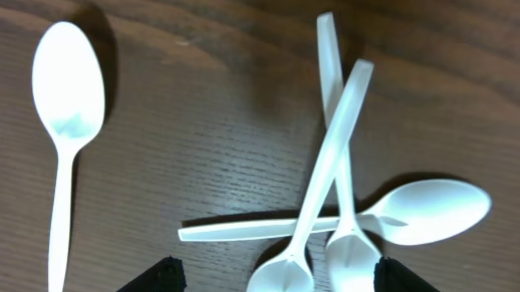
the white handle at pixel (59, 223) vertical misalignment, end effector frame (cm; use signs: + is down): 4.6
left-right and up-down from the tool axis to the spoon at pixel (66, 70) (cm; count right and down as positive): (-9.9, -4.2)
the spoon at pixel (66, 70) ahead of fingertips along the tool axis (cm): 8.7
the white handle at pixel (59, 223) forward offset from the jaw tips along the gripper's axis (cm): 8.5
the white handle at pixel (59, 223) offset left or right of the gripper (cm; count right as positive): -12.8
